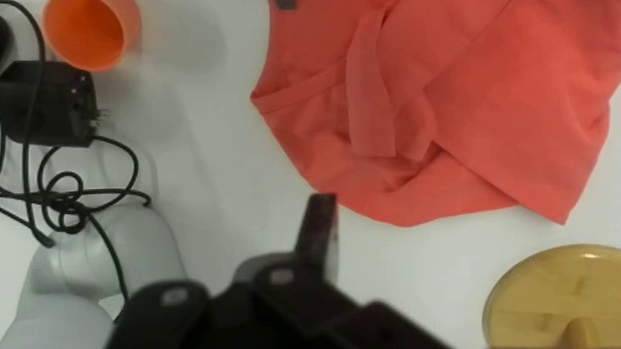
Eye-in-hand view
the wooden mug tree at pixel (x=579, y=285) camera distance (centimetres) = 51.2
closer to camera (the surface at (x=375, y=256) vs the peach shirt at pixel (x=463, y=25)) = peach shirt at pixel (x=463, y=25)
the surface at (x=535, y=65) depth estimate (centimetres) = 39.9
